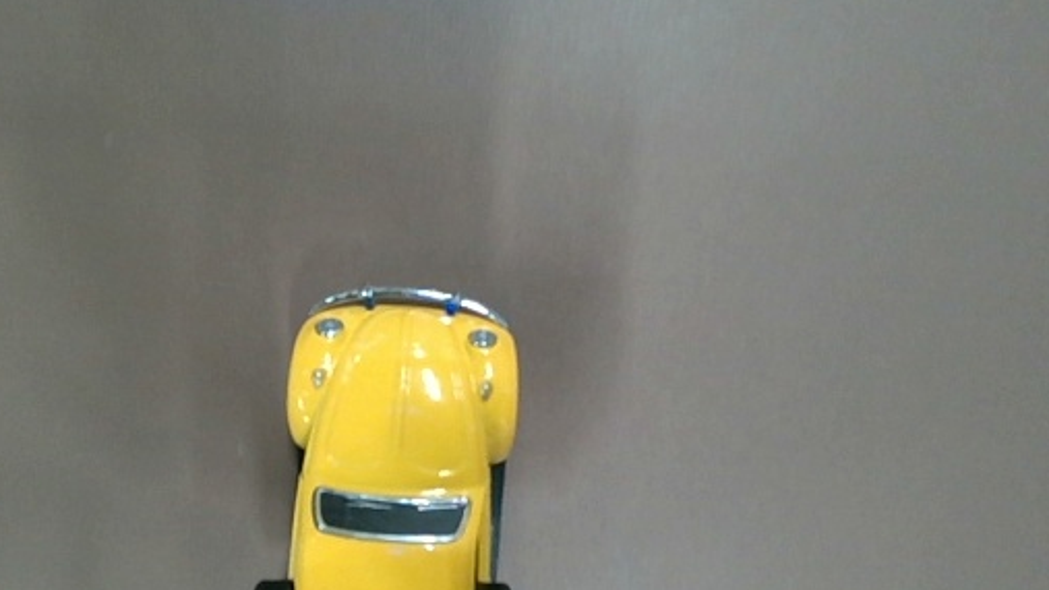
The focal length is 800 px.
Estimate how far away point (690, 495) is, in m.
0.180
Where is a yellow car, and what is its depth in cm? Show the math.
Position in the image: (404, 371)
Edge pixels: (291, 540), (494, 541)
Size in the image = sqrt((494 - 291)^2 + (541 - 540)^2) = 203 px
True size ≈ 3.9 cm
Distance = focal length * true size / size in the image = 800 * 3.9 / 203 = 15.4 cm
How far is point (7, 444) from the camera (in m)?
0.182
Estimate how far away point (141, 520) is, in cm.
18.4
